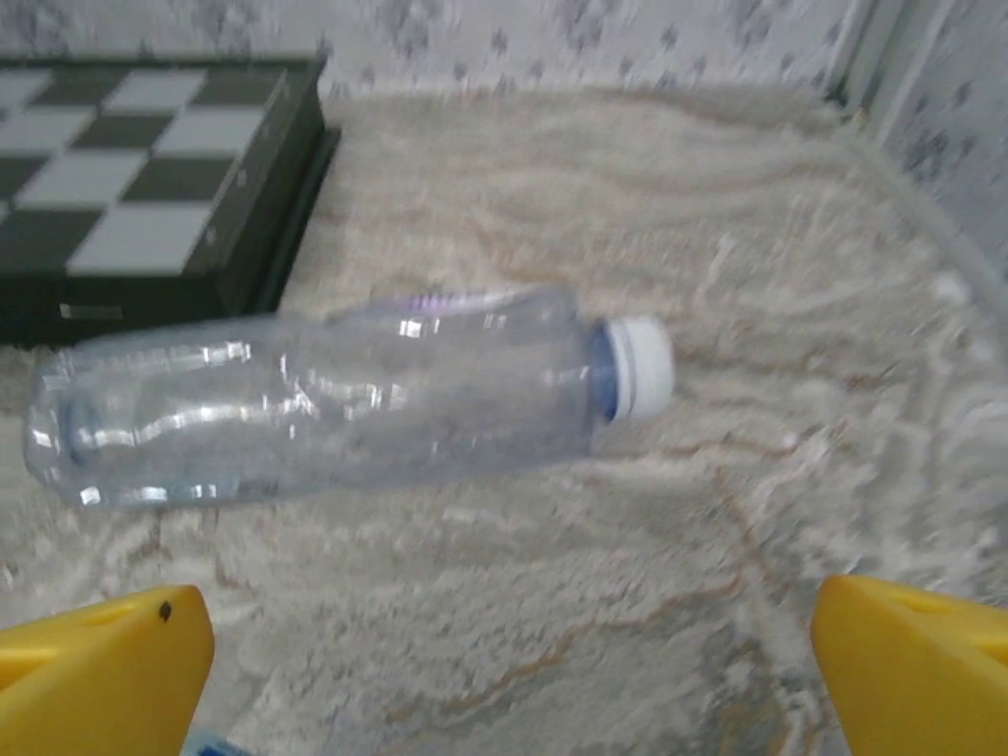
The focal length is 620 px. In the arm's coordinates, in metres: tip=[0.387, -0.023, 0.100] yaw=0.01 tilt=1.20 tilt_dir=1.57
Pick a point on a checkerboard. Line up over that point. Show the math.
Checkerboard: pixel (142, 174)
Going straight down, the gripper lands at: (513, 747)
Error right in the picture ≈ -0.151 m
Error up in the picture ≈ 0.202 m
Picture right, in the arm's axes = (cos(yaw), sin(yaw)) = (cos(0.01), sin(0.01)) = (1.000, 0.010)
Picture up, in the arm's axes = (-sin(yaw), cos(yaw)) = (-0.010, 1.000)
Move = error right * picture right + error up * picture up = -0.151 * (1.000, 0.010) + 0.202 * (-0.010, 1.000) = (-0.153, 0.200) m
Goal = tip + move = (0.387, -0.023) + (-0.153, 0.200) = (0.234, 0.177) m
Length of the move = sqrt((-0.153)^2 + 0.200^2) = 0.252 m
Lined up before moving (within 0.02 m)? 0.252 >= 0.02, so no
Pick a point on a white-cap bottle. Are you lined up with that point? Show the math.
White-cap bottle: pixel (331, 392)
Going straight down, the gripper lands at: (513, 747)
Error right in the picture ≈ -0.049 m
Error up in the picture ≈ 0.079 m
Picture right, in the arm's axes = (cos(yaw), sin(yaw)) = (cos(0.01), sin(0.01)) = (1.000, 0.010)
Picture up, in the arm's axes = (-sin(yaw), cos(yaw)) = (-0.010, 1.000)
Move = error right * picture right + error up * picture up = -0.049 * (1.000, 0.010) + 0.079 * (-0.010, 1.000) = (-0.050, 0.079) m
Goal = tip + move = (0.387, -0.023) + (-0.050, 0.079) = (0.337, 0.056) m
Length of the move = sqrt((-0.050)^2 + 0.079^2) = 0.093 m
Lined up (within 0.02 m)? 0.093 >= 0.02, so no
